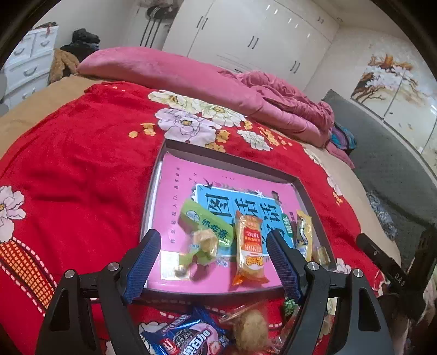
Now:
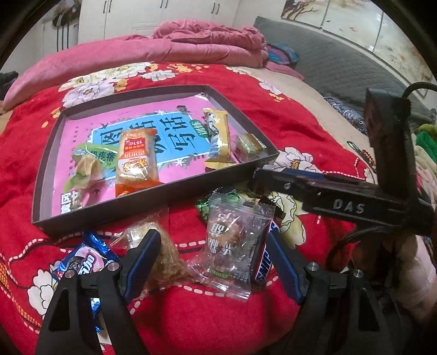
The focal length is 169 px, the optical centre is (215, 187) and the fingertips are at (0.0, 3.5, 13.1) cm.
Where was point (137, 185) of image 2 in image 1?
[251, 277]
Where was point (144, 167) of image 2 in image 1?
[261, 265]
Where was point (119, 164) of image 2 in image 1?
[241, 255]
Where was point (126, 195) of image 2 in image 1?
[246, 289]
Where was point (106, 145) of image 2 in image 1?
[214, 215]
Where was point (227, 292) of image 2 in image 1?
out of view
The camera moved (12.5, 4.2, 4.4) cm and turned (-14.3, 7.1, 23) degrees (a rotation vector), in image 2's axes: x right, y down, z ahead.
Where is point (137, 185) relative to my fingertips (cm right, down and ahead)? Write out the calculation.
In image 1: (251, 277)
Lens distortion: too large to triangulate
Estimated depth ≈ 15.2 cm
Right of the camera ≈ -7.6 cm
Down from the camera ≈ -0.2 cm
Offset = (right, down, depth) - fingertips = (-7.6, -0.2, 15.2) - (0.0, 3.5, 13.1) = (-7.6, -3.7, 2.1) cm
Between the fingers? no
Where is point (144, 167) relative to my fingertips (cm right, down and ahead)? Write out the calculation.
In image 1: (261, 265)
Lens distortion: too large to triangulate
Estimated depth ≈ 15.8 cm
Right of the camera ≈ -7.1 cm
Down from the camera ≈ -2.0 cm
Offset = (right, down, depth) - fingertips = (-7.1, -2.0, 15.8) - (0.0, 3.5, 13.1) = (-7.1, -5.5, 2.7) cm
Between the fingers? no
